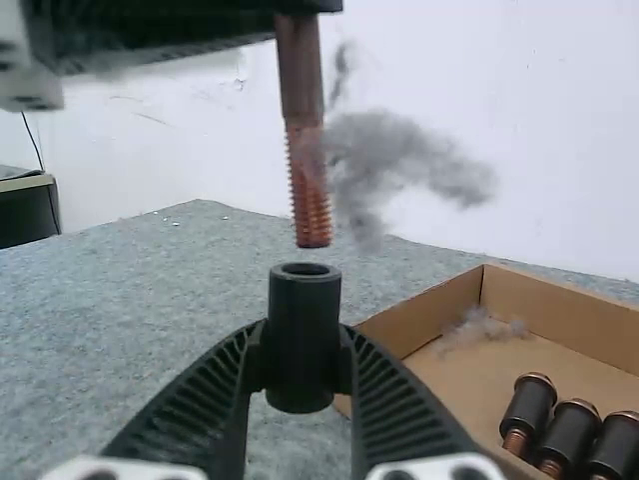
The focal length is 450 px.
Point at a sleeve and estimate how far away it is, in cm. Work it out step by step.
Pixel: (305, 320)
Opposite edges: (300, 413), (303, 262)
Size in pixels = √((303 − 300)² + (413 − 262)²) = 151 px
Physical size ≈ 3.9 cm
Distance from the camera = focal length × physical size ÷ size in pixels = 450 × 3.9 ÷ 151 = 11.6 cm
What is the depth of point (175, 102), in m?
0.76
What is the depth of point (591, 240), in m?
0.43
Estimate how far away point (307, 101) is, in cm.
9.9
